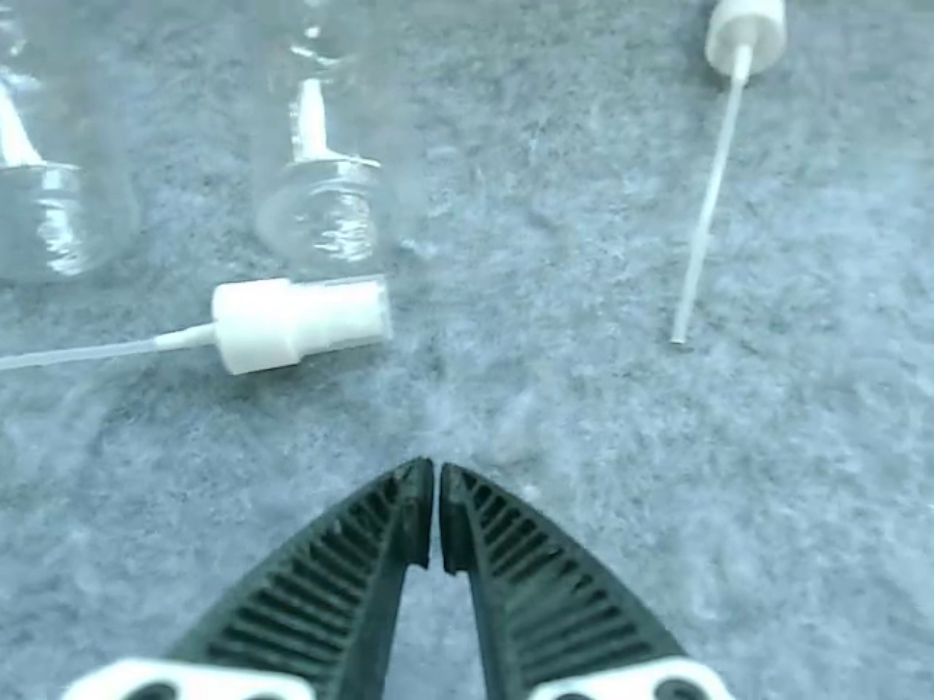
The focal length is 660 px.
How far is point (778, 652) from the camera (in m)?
0.142
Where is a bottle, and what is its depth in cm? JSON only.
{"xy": [318, 188], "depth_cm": 15.6}
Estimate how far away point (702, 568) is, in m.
0.150
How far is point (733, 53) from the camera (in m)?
0.206
